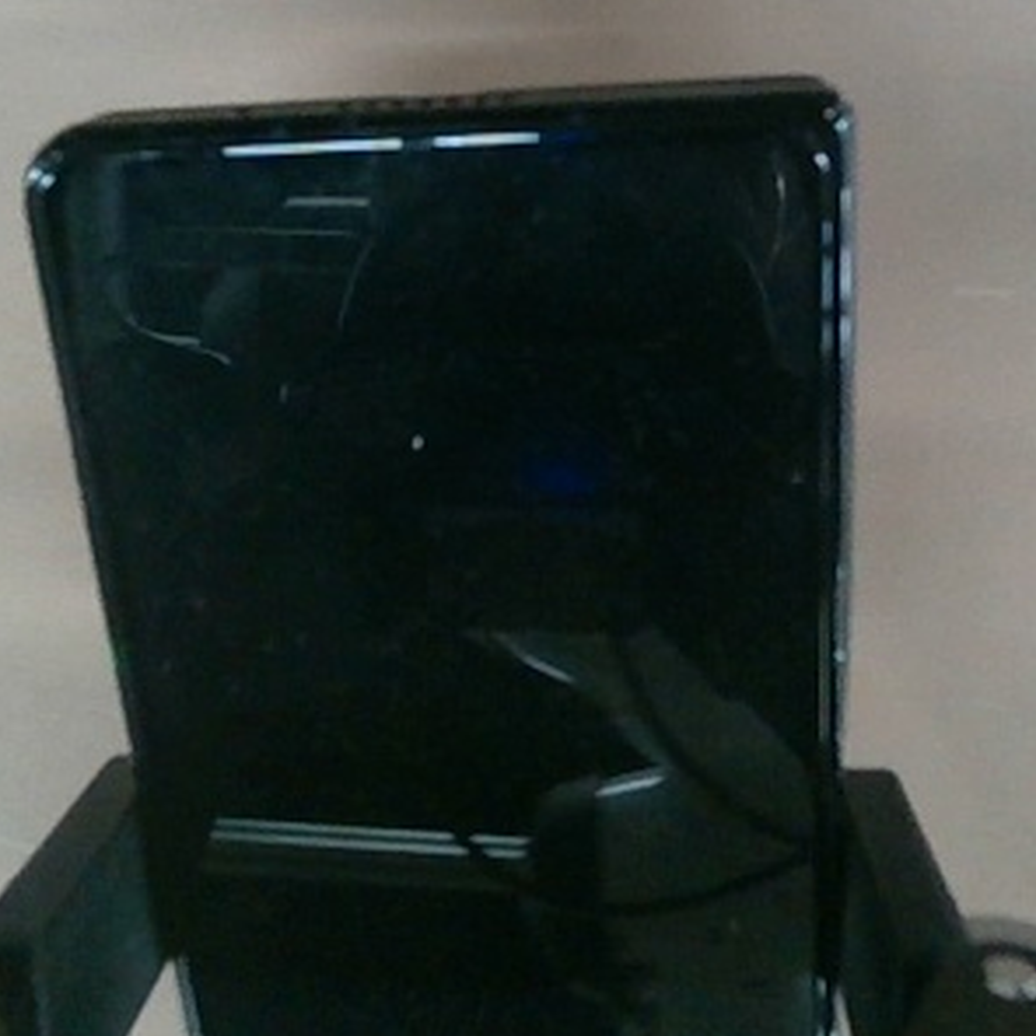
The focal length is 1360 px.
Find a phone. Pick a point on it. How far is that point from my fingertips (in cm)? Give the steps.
Where the fingertips would meet: pixel (514, 817), depth: about 16.4 cm
Phone: pixel (460, 386), depth: about 11.9 cm
Forward = object depth - fingertip depth = 11.9 - 16.4 = -4.5 cm
Right of the fingertips: about -0.2 cm
Down from the fingertips: about -5.4 cm
Total distance = sqrt(forward^2 + right^2 + down^2) = sqrt((-4.5)^2 + (-0.2)^2 + (-5.4)^2) = 7.0 cm
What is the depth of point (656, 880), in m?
0.132
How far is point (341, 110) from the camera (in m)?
0.115
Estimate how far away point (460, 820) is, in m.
0.131
